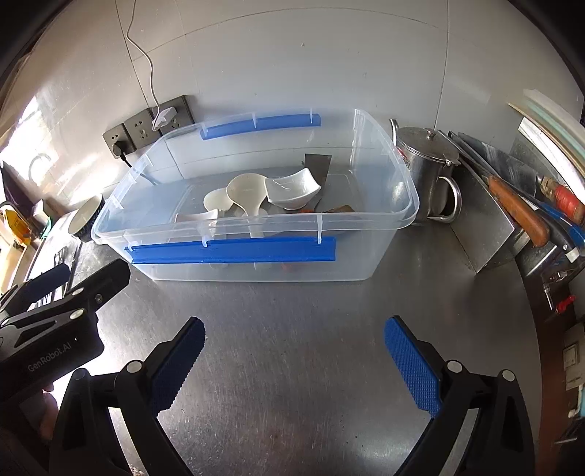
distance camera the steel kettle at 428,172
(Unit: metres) about 0.250 m
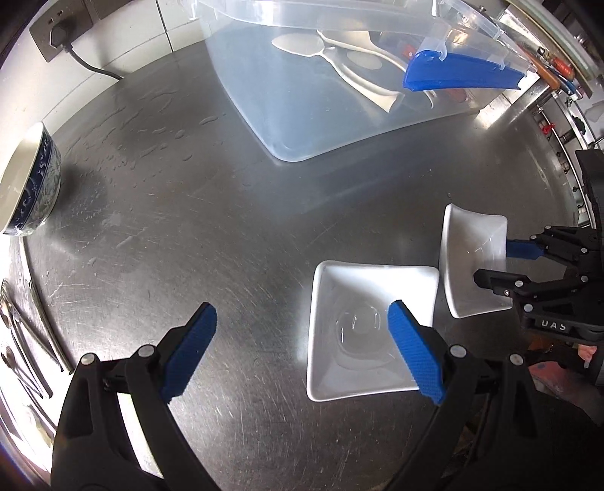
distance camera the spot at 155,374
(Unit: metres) about 0.061 m
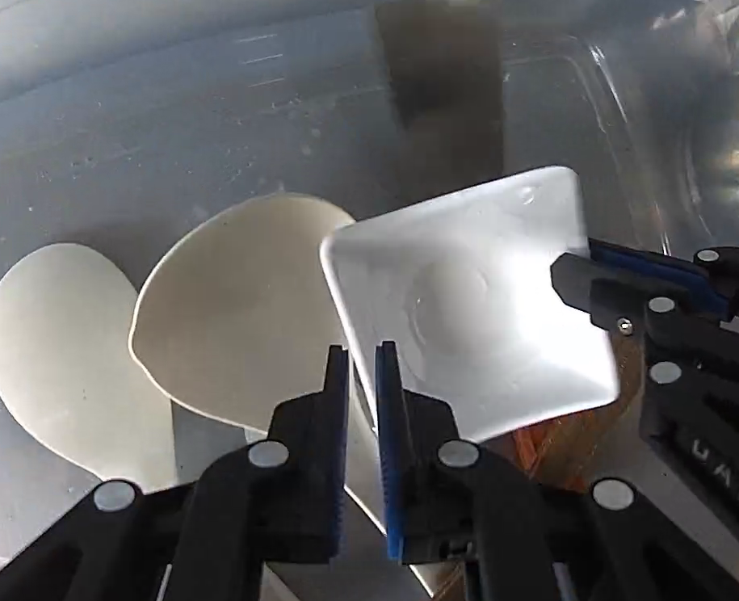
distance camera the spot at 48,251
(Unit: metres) about 0.149 m
